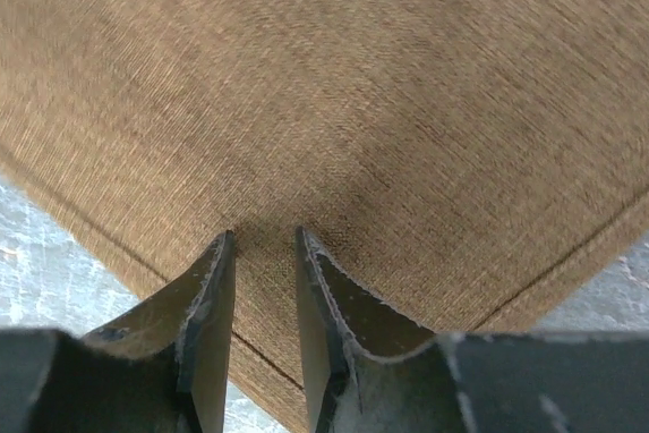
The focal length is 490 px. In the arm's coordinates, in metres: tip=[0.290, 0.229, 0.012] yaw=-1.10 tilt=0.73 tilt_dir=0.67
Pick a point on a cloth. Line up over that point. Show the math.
Cloth: at (444, 86)
Spot straight below the gripper: (268, 237)
Offset right in the picture ≈ 0.051 m
Offset up in the picture ≈ 0.047 m
Picture right, in the arm's axes = (cos(yaw), sin(yaw)) = (cos(-1.10), sin(-1.10)) = (0.454, -0.891)
Picture up, in the arm's axes = (-sin(yaw), cos(yaw)) = (0.891, 0.454)
Move = offset right × picture right + offset up × picture up = 0.051 × (0.454, -0.891) + 0.047 × (0.891, 0.454) = (0.065, -0.024) m
Target = tip + move = (0.290, 0.229) + (0.065, -0.024) = (0.355, 0.205) m
Length of the move = √(0.065² + (-0.024)²) = 0.069 m
Lined up before moving (within 0.02 m)? 0.069 ≥ 0.02, so no
